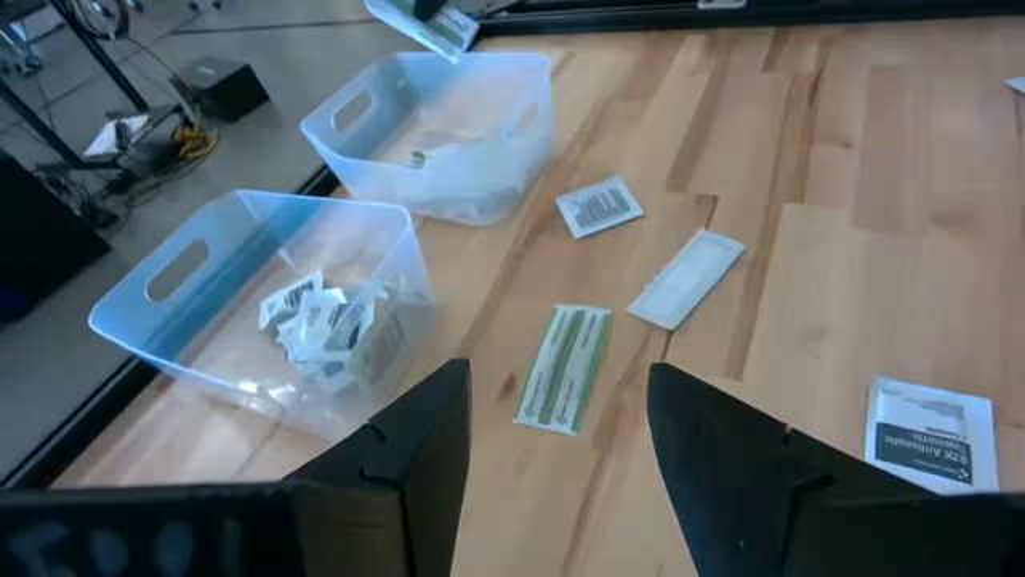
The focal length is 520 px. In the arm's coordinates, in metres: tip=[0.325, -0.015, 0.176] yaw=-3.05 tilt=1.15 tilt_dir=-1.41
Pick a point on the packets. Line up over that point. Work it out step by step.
Packets: at (926, 431)
Where the gripper would land: below the image
Offset right in the image ≈ 0.162 m
Offset up in the image ≈ 0.063 m
Image right, in the arm's axes = (cos(yaw), sin(yaw)) = (cos(-3.05), sin(-3.05)) = (-0.996, -0.091)
Image up, in the arm's axes = (-sin(yaw), cos(yaw)) = (0.091, -0.996)
Move = offset right × image right + offset up × image up = 0.162 × (-0.996, -0.091) + 0.063 × (0.091, -0.996) = (-0.156, -0.077) m
Goal = tip + move = (0.325, -0.015) + (-0.156, -0.077) = (0.169, -0.092) m
Distance to move = √((-0.156)² + (-0.077)²) = 0.174 m
Lined up before the move (within 0.02 m)? 0.174 ≥ 0.02, so no
